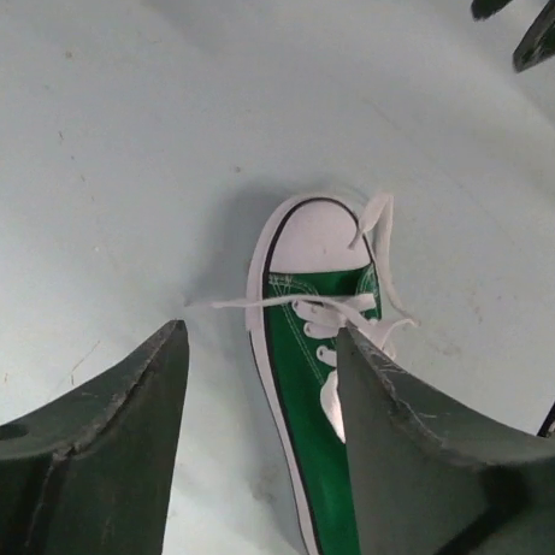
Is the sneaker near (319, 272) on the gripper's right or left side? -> Right!
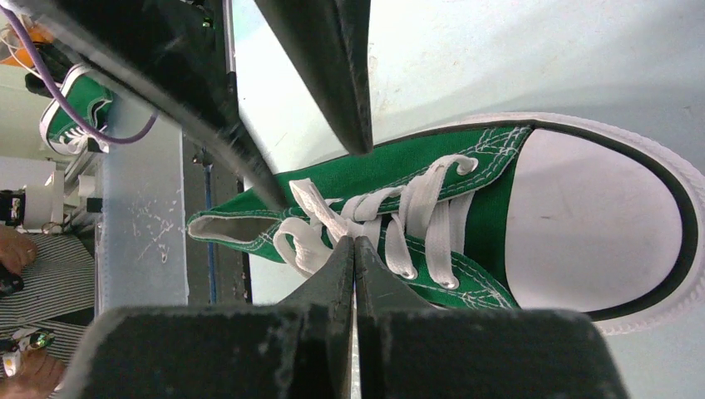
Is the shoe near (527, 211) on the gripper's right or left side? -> Right!
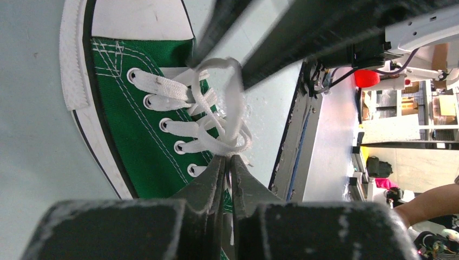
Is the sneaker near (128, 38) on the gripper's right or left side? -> Left!
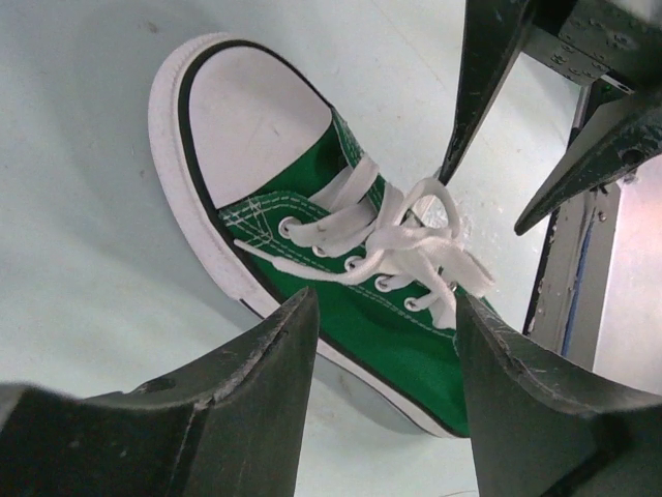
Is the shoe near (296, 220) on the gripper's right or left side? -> Left!
